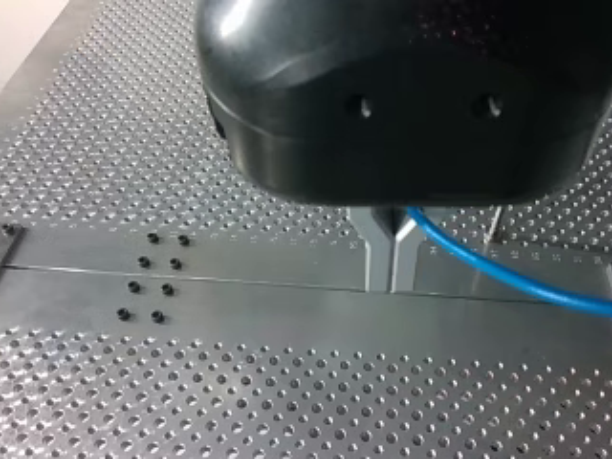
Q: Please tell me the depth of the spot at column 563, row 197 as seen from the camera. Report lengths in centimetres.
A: 61.1 centimetres or so.
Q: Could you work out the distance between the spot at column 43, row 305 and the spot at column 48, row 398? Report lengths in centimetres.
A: 9.6 centimetres
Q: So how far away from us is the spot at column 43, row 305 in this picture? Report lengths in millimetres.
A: 537 millimetres, roughly.
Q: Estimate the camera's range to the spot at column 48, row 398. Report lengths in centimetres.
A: Roughly 47.6 centimetres.
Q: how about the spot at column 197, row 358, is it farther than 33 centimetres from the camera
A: yes
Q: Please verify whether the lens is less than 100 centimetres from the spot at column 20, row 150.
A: yes
